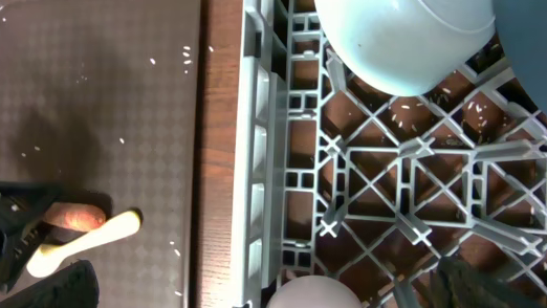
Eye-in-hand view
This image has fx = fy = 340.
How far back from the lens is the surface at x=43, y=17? 15.0 inches
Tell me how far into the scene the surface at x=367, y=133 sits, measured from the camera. 11.1 inches
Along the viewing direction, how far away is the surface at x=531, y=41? 7.3 inches
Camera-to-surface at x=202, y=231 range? 12.8 inches
